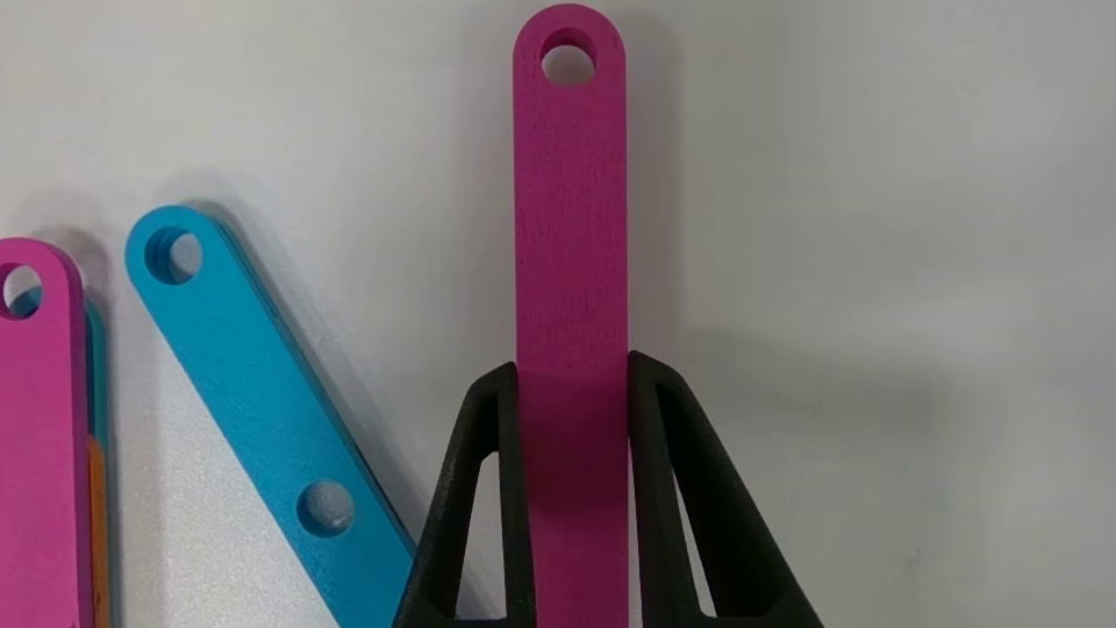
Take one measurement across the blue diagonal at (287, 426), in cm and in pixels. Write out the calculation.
Physical size ≈ 1.9 cm
Endpoints: (236, 457), (332, 400)
Apparent size = √((332 - 236)² + (457 - 400)²) = 112 px
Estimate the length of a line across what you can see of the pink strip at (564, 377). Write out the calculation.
Physical size ≈ 1.7 cm
Endpoints: (517, 378), (626, 377)
Apparent size = √((626 - 517)² + (378 - 377)²) = 109 px
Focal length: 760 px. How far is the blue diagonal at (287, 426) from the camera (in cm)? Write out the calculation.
Distance from the camera = focal length · physical size / apparent size = 760 · 1.9 / 112 = 12.9 cm
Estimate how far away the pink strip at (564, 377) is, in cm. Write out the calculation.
Distance from the camera = focal length · physical size / apparent size = 760 · 1.7 / 109 = 11.9 cm
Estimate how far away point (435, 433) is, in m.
0.135
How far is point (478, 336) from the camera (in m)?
0.133
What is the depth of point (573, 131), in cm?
11.9
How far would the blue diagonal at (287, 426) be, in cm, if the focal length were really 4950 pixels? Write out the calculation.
Distance from the camera = focal length · physical size / apparent size = 4950 · 1.9 / 112 = 84.0 cm
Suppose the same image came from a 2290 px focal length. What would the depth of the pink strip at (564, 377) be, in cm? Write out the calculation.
Distance from the camera = focal length · physical size / apparent size = 2290 · 1.7 / 109 = 35.7 cm
